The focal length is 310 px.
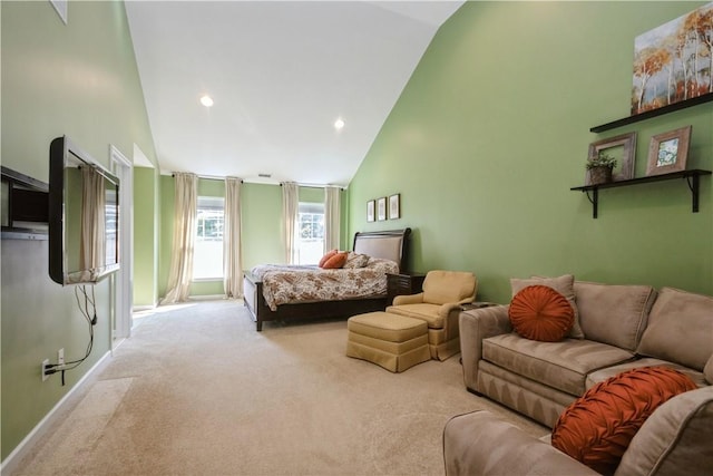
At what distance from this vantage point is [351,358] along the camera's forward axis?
3027mm

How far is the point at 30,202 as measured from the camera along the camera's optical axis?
1.69m

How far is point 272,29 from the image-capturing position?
3.70m

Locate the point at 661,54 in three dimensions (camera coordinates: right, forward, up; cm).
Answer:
(205, 208, 123)

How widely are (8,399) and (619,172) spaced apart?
158 inches

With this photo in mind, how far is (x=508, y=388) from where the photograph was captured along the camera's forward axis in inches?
81.2

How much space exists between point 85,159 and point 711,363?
3.49m

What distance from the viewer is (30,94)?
1765 mm

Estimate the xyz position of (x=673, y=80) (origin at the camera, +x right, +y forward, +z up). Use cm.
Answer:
(208, 203, 103)

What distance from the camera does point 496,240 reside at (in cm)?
331

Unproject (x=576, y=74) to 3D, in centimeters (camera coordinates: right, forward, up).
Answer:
(183, 257, 136)

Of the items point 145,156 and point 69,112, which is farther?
point 145,156

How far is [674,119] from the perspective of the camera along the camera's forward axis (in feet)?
6.69

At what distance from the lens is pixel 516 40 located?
120 inches

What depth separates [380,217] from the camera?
5.55 m

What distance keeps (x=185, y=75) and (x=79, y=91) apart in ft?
6.59

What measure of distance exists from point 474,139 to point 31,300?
3.98 m

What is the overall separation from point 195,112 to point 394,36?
3.07 metres

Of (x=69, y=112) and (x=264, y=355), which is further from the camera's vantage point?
(x=264, y=355)

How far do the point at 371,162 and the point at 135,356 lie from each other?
4.58 metres

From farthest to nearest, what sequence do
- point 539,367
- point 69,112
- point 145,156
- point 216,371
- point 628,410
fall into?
point 145,156, point 216,371, point 69,112, point 539,367, point 628,410

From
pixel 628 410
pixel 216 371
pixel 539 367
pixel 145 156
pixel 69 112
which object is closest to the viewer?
pixel 628 410

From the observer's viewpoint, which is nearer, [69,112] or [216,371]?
[69,112]
